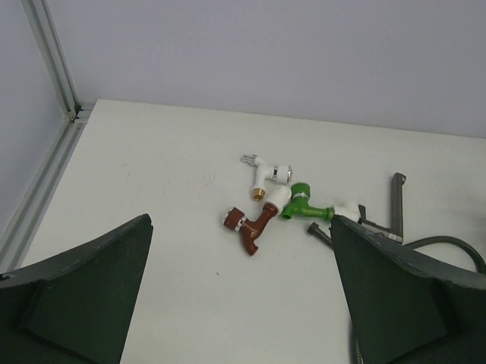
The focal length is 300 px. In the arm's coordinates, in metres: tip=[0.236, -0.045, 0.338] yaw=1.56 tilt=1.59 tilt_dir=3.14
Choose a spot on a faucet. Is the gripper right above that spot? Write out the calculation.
Faucet: at (250, 230)
Where the gripper would land: (210, 357)
Gap right in the picture ≈ 0.053 m
Gap up in the picture ≈ 0.190 m
Picture right, in the arm's axes = (cos(yaw), sin(yaw)) = (cos(1.56), sin(1.56)) = (0.011, 1.000)
Picture up, in the arm's axes = (-sin(yaw), cos(yaw)) = (-1.000, 0.011)
Move = gap right * picture right + gap up * picture up = 0.053 * (0.011, 1.000) + 0.190 * (-1.000, 0.011) = (-0.189, 0.055) m
Goal = tip + move = (0.236, -0.045) + (-0.189, 0.055) = (0.047, 0.010) m
Distance to move = sqrt((-0.189)^2 + 0.055^2) = 0.197 m
Lined up (within 0.02 m)? 0.197 >= 0.02, so no
